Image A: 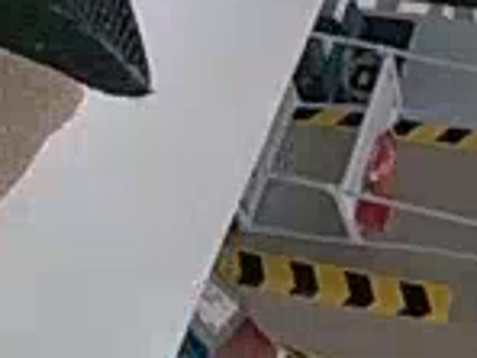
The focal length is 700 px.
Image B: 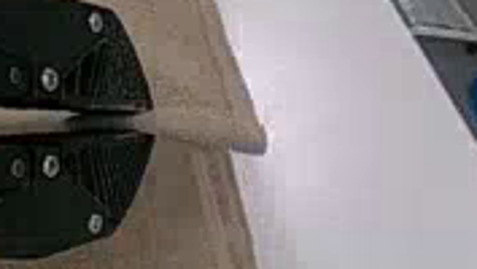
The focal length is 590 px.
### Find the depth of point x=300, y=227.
Point x=300, y=227 is at a depth of 0.34 m.

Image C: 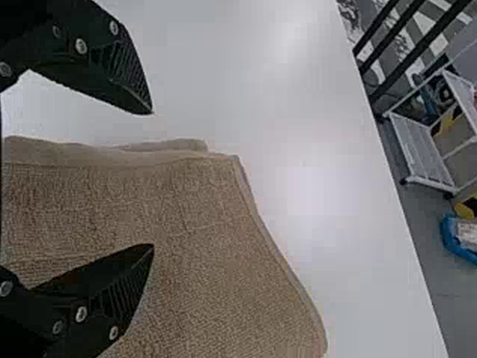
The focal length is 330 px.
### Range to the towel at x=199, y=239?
The towel at x=199, y=239 sits 0.28 m from the camera.

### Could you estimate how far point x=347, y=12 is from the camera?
The camera sees point x=347, y=12 at a depth of 2.99 m.

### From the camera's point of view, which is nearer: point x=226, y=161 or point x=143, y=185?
Weighing point x=226, y=161 against point x=143, y=185 for camera distance, the nearer is point x=143, y=185.

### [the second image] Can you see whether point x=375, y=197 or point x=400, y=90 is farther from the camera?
Checking point x=375, y=197 against point x=400, y=90, the farther from the camera turns out to be point x=400, y=90.

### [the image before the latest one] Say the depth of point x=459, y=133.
From the lens, point x=459, y=133 is about 0.46 m away.

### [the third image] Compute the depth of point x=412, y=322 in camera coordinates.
The camera is separated from point x=412, y=322 by 0.32 m.

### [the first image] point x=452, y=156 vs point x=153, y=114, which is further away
Between point x=153, y=114 and point x=452, y=156, the one that lies farther from the camera is point x=452, y=156.

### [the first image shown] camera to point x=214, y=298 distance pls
Seen from the camera, point x=214, y=298 lies at a depth of 2.20 m.

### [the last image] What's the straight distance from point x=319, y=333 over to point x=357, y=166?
As the crow flies, point x=319, y=333 to point x=357, y=166 is 0.23 m.

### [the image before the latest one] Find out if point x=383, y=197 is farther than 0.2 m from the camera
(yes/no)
yes

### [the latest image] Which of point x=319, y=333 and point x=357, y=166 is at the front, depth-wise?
Of point x=319, y=333 and point x=357, y=166, the lower depth value goes to point x=319, y=333.

